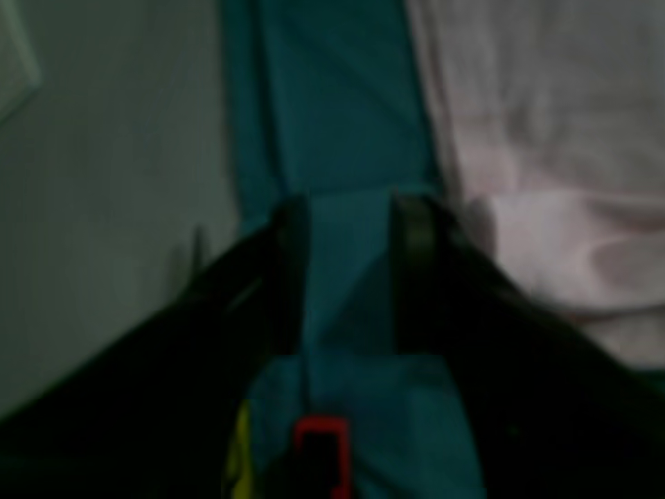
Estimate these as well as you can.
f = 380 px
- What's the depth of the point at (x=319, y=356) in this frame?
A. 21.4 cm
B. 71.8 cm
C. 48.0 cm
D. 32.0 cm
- A
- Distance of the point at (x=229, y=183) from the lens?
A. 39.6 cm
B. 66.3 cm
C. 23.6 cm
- C
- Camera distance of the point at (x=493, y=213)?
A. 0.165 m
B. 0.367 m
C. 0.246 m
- A
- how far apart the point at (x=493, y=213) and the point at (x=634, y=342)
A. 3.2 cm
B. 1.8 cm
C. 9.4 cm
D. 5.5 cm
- C
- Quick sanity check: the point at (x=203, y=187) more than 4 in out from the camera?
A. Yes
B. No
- A
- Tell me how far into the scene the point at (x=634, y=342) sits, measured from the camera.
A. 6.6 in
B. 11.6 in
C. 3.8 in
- A
